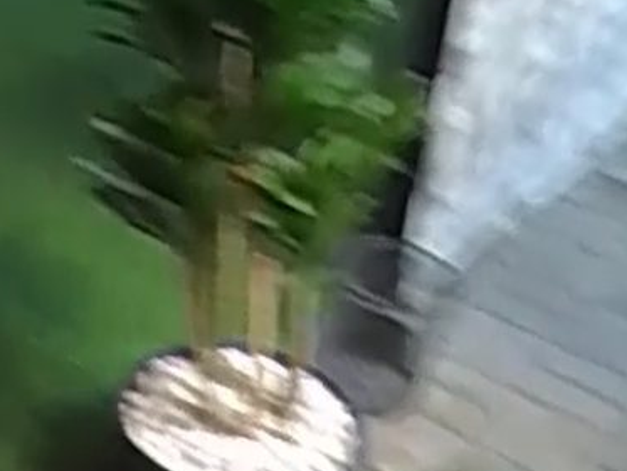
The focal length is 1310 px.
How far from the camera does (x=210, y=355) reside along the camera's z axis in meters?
2.078

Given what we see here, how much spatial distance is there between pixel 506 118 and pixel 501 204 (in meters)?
0.243

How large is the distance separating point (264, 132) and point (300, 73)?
4.51 inches

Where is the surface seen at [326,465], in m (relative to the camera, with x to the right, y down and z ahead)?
(0.016, 0.326, 1.912)

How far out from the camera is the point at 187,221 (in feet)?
5.335

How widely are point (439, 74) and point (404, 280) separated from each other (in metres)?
0.396

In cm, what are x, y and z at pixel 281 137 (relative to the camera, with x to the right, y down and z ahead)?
(-4.2, -12.9, 171.3)

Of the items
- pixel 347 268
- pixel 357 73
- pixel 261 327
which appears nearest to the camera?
pixel 357 73

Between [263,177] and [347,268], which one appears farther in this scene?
[347,268]

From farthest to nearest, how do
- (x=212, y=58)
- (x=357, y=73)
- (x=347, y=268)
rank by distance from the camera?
(x=347, y=268) → (x=357, y=73) → (x=212, y=58)

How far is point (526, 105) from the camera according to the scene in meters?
2.501

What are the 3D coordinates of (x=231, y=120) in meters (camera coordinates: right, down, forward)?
(-0.106, -0.148, 1.681)

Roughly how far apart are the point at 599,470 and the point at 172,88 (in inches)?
46.81

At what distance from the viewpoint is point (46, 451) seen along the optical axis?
6.349 feet

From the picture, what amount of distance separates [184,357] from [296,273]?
221 millimetres

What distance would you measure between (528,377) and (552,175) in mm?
426

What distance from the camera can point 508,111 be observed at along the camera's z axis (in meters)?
2.462

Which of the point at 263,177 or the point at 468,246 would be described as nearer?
the point at 263,177

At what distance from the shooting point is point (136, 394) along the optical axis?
191.1cm

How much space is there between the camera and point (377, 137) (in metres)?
1.775

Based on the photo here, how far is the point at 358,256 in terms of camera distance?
7.906 ft

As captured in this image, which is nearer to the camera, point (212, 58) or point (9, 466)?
point (212, 58)

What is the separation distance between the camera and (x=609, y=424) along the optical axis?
2.514 metres
